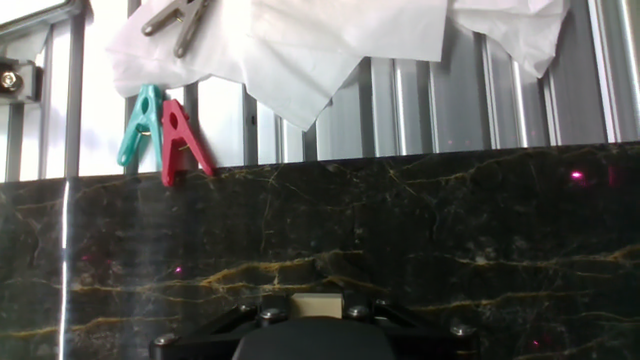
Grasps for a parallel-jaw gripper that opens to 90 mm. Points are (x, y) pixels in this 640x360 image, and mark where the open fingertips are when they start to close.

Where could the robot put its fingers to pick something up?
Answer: [[120, 119], [225, 177]]

